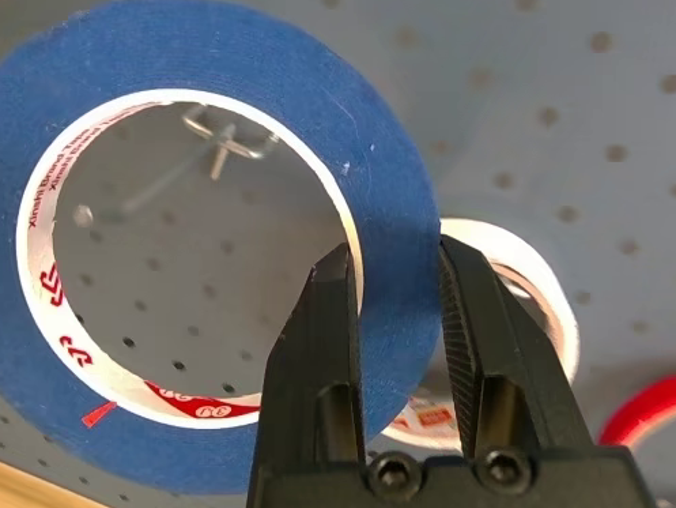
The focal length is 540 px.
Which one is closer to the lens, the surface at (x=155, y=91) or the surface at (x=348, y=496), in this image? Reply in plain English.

Closer: the surface at (x=348, y=496)

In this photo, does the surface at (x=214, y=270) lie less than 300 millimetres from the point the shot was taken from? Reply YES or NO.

YES

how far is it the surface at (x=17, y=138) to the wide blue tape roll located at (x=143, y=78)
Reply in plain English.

My estimate is 33 millimetres.

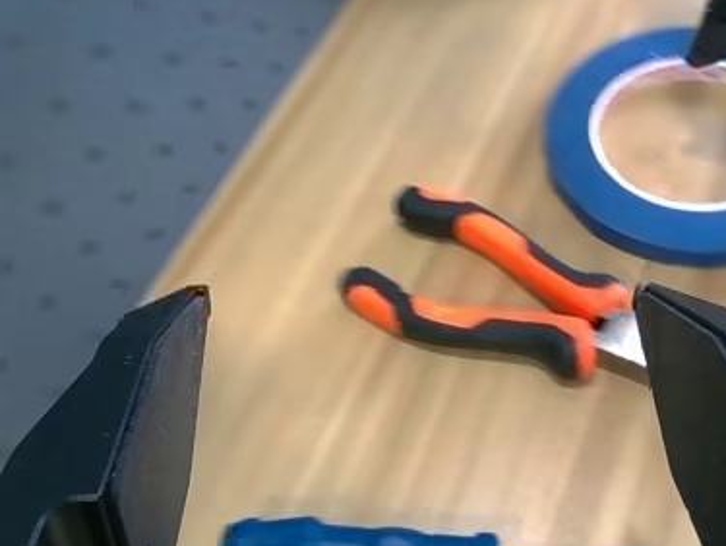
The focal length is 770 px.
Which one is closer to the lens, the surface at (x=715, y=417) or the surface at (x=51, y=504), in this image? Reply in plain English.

Closer: the surface at (x=51, y=504)

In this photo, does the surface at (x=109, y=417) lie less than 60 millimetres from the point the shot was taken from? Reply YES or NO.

NO

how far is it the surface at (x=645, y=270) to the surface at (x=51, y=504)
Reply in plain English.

My estimate is 250 millimetres.

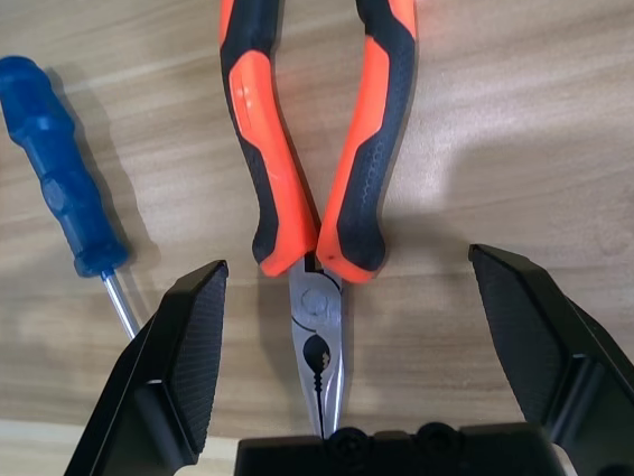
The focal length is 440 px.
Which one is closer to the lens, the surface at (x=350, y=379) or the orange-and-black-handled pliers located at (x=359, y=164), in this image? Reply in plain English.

Closer: the orange-and-black-handled pliers located at (x=359, y=164)

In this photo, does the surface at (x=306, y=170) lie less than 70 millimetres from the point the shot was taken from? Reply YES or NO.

NO

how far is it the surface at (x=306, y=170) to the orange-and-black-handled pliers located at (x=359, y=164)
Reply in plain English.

My estimate is 24 millimetres.

